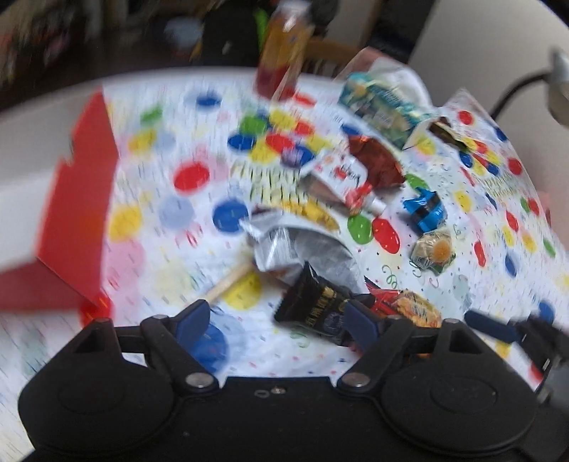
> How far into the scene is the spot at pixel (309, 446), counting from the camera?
38 mm.
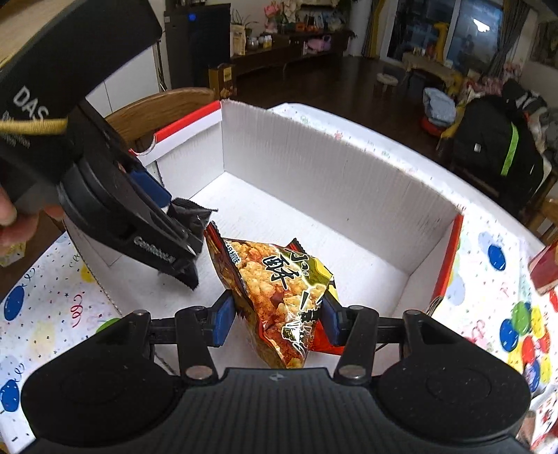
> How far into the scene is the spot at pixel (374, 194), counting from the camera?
233 mm.
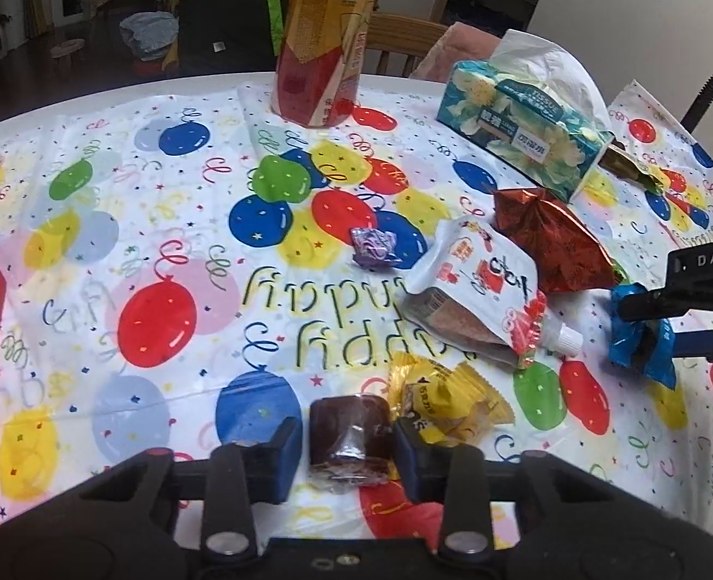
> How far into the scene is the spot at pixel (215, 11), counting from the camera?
1272 mm.
